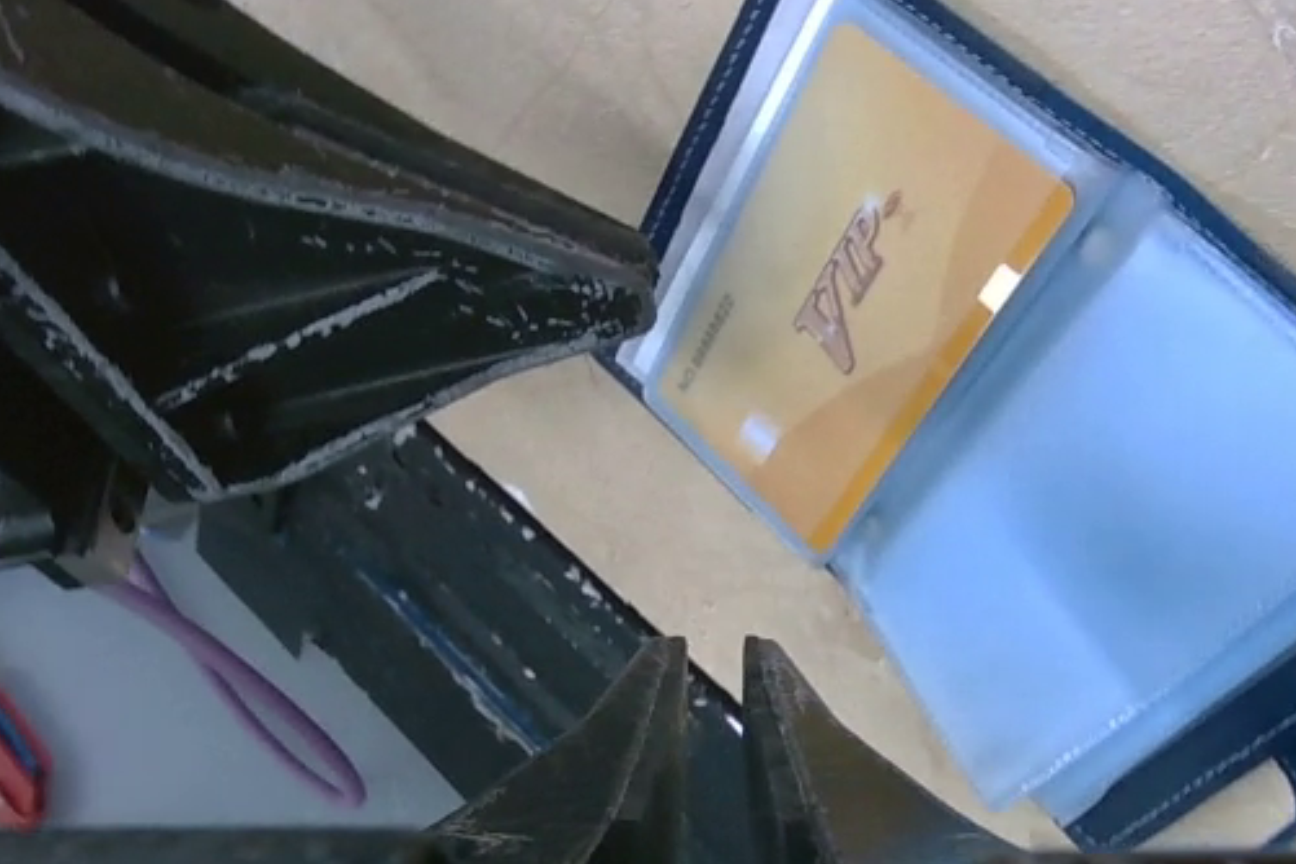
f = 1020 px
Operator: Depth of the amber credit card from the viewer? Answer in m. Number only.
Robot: 0.178
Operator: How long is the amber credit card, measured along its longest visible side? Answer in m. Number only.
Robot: 0.085
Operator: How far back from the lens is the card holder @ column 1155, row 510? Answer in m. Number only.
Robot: 0.167
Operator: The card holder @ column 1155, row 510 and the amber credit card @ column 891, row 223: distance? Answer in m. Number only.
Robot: 0.066
